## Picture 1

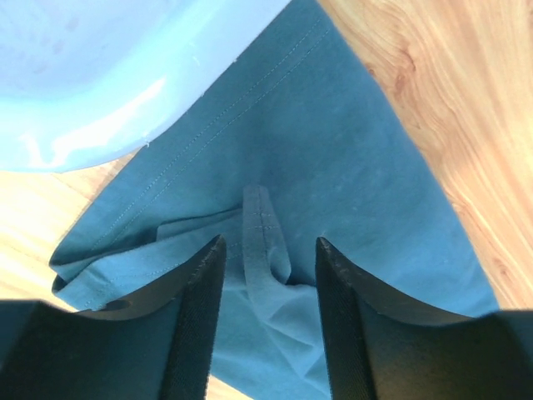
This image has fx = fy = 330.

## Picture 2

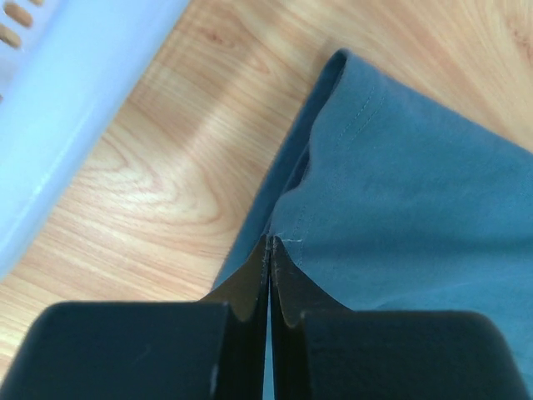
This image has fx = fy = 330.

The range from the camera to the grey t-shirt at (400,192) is 17 centimetres.
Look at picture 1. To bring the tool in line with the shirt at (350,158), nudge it right.
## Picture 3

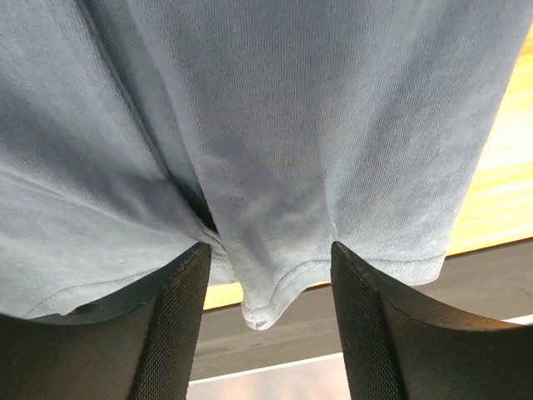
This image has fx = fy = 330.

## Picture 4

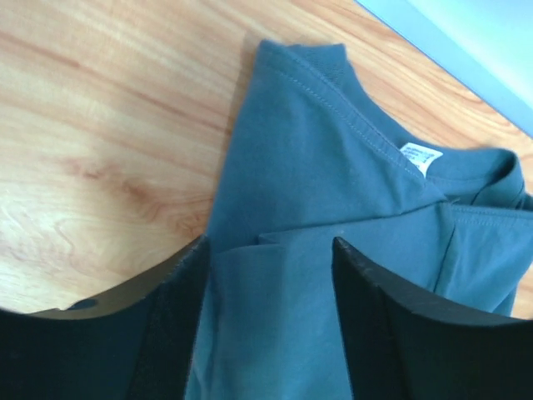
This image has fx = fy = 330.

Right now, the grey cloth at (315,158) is 5 centimetres from the gripper tips.
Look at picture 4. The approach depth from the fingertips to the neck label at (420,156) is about 7 centimetres.
